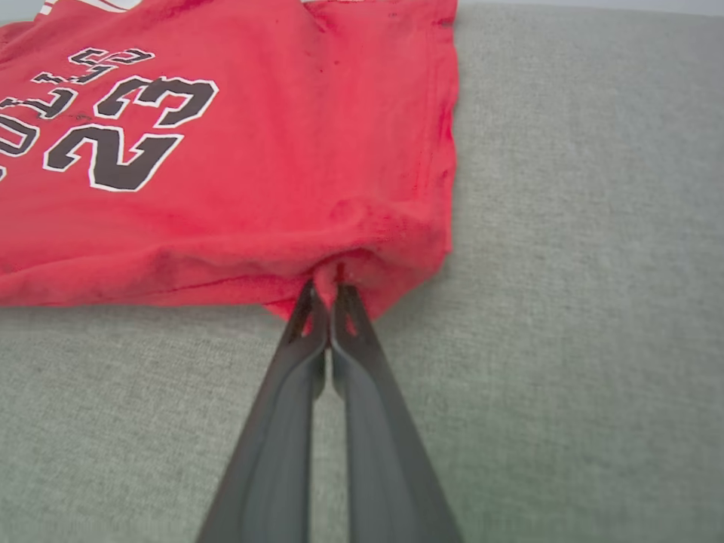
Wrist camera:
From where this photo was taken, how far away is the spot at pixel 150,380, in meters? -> 0.129m
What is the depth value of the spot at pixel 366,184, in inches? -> 6.4in
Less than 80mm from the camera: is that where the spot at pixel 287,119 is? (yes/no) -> No
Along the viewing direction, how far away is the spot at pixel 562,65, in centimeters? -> 22.7cm
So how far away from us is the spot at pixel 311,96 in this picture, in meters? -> 0.200m
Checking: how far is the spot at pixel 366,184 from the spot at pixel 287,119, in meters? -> 0.066m
